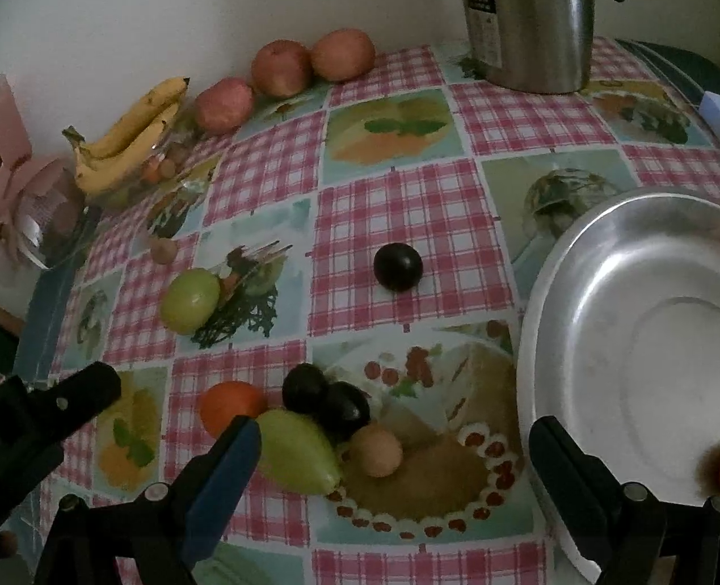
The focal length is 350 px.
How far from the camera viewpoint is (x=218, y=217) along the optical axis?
0.30m

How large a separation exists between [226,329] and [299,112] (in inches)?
9.95

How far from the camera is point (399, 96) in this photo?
0.30m

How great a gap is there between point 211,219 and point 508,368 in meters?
0.28

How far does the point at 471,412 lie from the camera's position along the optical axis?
0.16m

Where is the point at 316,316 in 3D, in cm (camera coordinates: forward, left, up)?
(21.5, 2.7, -1.5)

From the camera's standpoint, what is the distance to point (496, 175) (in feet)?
0.73

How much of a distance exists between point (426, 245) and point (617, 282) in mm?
119

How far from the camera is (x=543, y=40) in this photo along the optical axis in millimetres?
210

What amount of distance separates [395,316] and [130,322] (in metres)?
0.26

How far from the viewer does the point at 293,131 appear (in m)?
0.33

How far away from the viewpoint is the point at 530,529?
12.2 centimetres

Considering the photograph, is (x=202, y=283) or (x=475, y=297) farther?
(x=202, y=283)

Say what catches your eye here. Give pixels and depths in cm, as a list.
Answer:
- lone dark plum (397, 267): 18.9 cm
- green apple (189, 299): 22.3 cm
- checked tablecloth (394, 121): 28.1 cm
- green pear (297, 459): 14.6 cm
- steel bowl (649, 228): 15.2 cm
- small brown fruit (375, 450): 14.8 cm

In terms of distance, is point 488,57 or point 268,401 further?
point 488,57

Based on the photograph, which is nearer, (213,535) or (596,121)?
(213,535)

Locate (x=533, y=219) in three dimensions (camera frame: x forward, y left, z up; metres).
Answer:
(0.197, -0.107, 0.048)

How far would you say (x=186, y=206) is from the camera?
333 millimetres
